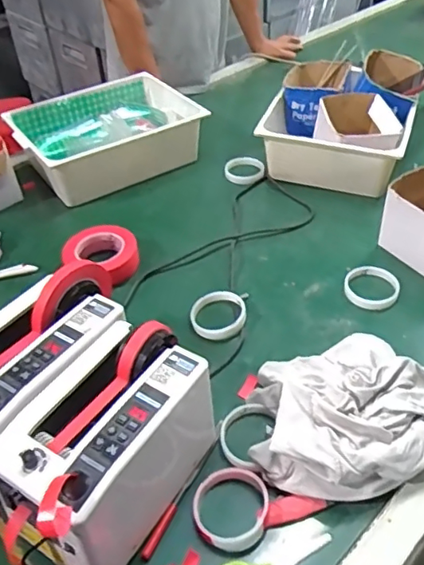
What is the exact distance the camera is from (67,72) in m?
2.22

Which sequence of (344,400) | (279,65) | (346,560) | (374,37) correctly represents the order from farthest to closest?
(374,37)
(279,65)
(344,400)
(346,560)

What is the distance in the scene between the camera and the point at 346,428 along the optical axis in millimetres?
651

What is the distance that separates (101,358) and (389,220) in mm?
532

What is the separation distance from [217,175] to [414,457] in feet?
2.31

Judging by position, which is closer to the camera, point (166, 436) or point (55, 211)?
point (166, 436)

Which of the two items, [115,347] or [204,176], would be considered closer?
[115,347]

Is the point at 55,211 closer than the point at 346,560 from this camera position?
No

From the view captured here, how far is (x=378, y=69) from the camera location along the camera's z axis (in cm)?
117.8

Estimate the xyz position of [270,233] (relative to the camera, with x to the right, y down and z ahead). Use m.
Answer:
(0.106, -0.090, 1.001)

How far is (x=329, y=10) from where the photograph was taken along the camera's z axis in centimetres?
195.6

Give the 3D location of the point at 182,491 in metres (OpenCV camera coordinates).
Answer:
(-0.033, 0.240, 0.668)

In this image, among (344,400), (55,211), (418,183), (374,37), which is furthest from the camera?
(374,37)

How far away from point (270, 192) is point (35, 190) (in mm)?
500

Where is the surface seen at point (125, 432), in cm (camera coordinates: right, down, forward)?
(-8.4, 14.5, 56.3)

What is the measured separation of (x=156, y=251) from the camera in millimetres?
963

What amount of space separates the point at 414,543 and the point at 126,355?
364 millimetres

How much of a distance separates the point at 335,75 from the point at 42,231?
28.99 inches

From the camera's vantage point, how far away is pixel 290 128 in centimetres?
119.5

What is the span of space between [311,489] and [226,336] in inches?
10.13

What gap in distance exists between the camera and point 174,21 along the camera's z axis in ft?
4.22

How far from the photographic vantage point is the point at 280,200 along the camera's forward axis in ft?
3.54

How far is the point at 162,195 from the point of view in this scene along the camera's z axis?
1129 mm
